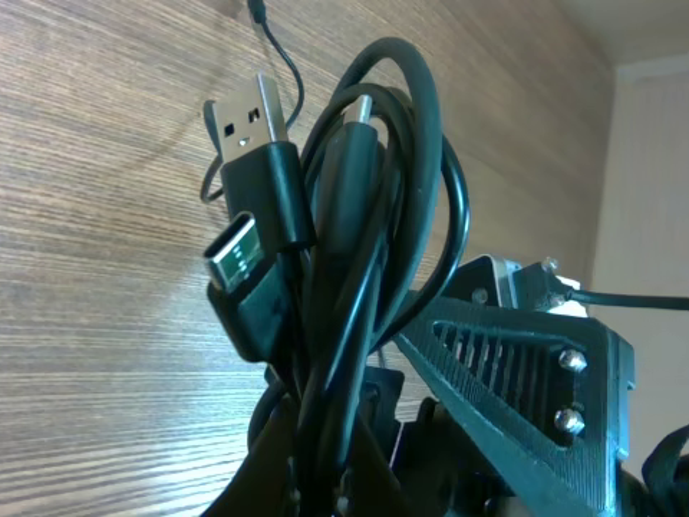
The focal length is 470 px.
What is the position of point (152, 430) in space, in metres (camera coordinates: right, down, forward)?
(-0.121, 0.108, 0.285)

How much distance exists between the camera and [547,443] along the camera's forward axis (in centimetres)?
12.8

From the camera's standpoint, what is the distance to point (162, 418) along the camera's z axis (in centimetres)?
28.9

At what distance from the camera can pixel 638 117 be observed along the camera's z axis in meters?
0.744

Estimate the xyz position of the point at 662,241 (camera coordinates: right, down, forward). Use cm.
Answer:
(46.9, -2.4, 70.7)

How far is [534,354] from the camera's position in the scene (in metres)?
0.146

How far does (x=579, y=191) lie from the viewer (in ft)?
2.307

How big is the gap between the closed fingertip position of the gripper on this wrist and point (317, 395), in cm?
2.0

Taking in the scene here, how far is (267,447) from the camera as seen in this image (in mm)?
71

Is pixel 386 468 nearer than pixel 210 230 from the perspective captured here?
Yes

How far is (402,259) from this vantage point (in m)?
0.090

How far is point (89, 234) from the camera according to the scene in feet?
0.830

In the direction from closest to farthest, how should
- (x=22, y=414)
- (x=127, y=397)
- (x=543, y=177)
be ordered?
(x=22, y=414)
(x=127, y=397)
(x=543, y=177)

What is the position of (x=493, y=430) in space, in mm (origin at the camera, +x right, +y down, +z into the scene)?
(40, 47, 129)

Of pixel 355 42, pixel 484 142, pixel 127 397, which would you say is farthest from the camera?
pixel 484 142

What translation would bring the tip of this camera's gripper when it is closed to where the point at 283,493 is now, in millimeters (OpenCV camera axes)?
(-2, -4, -36)

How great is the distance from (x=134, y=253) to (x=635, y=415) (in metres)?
0.745

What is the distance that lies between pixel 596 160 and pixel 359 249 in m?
0.773

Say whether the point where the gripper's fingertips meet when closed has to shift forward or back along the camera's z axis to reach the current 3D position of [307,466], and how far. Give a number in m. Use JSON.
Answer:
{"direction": "back", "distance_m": 0.019}

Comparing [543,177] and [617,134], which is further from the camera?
[617,134]

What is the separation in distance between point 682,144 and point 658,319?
0.259 m

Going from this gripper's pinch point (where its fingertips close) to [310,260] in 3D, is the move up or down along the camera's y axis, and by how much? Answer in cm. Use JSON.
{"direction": "up", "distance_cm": 3.4}

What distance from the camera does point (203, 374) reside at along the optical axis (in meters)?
0.306

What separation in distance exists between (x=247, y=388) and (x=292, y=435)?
27.1 centimetres

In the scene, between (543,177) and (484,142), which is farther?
(543,177)

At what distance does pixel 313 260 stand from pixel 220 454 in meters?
0.276

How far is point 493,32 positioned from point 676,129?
385 millimetres
